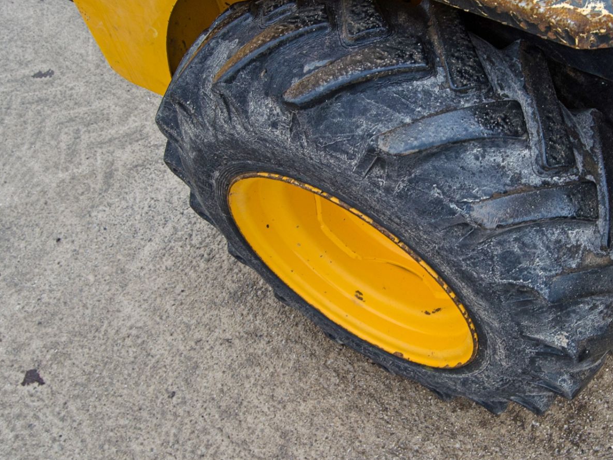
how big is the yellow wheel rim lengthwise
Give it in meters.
0.48m.
